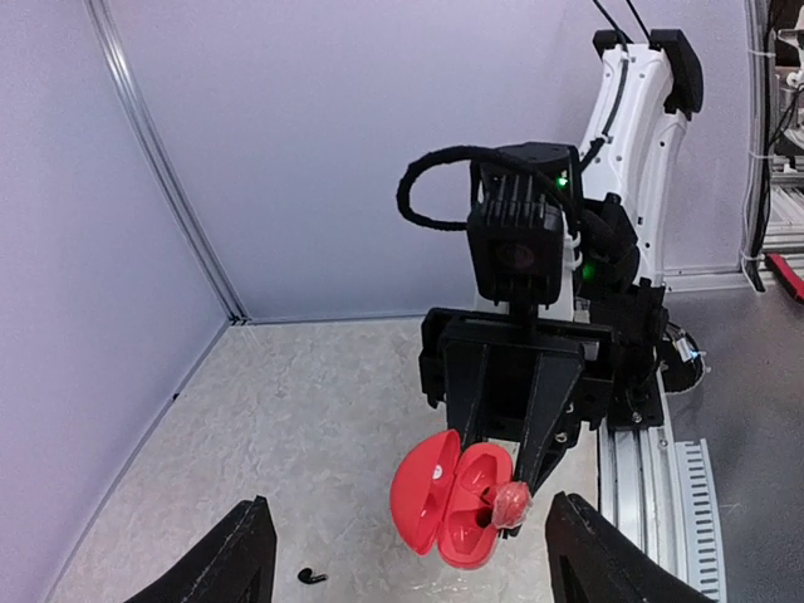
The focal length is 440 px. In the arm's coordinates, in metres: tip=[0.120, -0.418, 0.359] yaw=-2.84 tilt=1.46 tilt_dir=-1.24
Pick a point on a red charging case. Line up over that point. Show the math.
Red charging case: pixel (440, 484)
Where the gripper would land: below the picture
Gap right in the picture ≈ 0.001 m
Gap up in the picture ≈ 0.038 m
Picture right, in the arm's axes = (cos(yaw), sin(yaw)) = (cos(-2.84), sin(-2.84)) = (-0.955, -0.297)
Picture up, in the arm's axes = (-sin(yaw), cos(yaw)) = (0.297, -0.955)
Move = gap right · picture right + gap up · picture up = 0.001 · (-0.955, -0.297) + 0.038 · (0.297, -0.955) = (0.010, -0.037) m
Target = tip + move = (0.120, -0.418) + (0.010, -0.037) = (0.130, -0.455) m
Distance to move = √(0.010² + (-0.037)²) = 0.038 m
Already lined up (within 0.02 m)? 0.038 ≥ 0.02, so no
